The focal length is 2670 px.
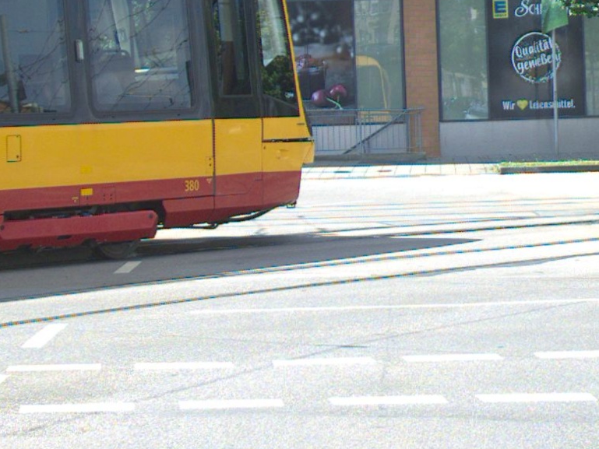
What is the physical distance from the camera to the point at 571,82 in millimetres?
62089

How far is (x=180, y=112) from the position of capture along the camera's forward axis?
76.3 feet

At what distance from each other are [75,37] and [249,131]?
2.61 meters

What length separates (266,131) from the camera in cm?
2436

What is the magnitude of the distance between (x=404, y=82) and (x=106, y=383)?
1948 inches

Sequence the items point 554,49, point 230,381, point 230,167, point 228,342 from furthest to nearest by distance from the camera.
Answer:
point 554,49 > point 230,167 > point 228,342 > point 230,381

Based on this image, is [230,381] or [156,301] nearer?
[230,381]

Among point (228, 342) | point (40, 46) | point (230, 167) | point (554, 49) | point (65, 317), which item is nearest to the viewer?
point (228, 342)

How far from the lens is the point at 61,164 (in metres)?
22.1

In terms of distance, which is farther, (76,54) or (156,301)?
(76,54)

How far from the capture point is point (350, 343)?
49.3 feet

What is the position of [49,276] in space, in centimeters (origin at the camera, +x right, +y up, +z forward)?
(-199, -41, 2128)

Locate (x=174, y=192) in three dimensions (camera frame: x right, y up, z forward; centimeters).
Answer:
(-108, 28, 2334)

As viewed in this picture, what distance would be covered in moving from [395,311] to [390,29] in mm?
45623

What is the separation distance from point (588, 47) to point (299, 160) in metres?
37.8

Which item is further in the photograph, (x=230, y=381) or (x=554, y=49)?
(x=554, y=49)

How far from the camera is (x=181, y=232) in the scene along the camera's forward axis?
76.3ft

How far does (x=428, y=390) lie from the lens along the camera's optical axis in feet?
42.3

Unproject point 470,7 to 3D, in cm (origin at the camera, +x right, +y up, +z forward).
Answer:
(400, 505, 6221)

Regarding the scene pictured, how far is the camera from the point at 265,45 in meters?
24.4

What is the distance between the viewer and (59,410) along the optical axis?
40.3ft

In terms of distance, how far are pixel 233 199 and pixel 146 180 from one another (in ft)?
3.95

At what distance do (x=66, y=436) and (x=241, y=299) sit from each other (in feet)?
22.4
